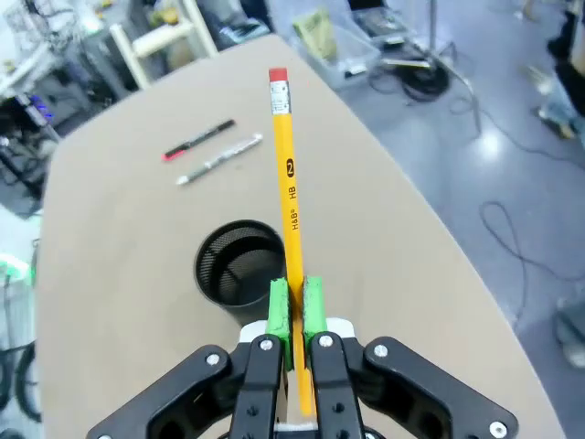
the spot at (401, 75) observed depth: 183.9 cm
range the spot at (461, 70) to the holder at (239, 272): 218.8 cm
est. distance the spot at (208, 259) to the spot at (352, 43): 213.8 cm
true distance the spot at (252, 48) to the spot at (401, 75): 151.9 cm
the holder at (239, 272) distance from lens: 32.4 cm
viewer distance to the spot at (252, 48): 64.6 cm
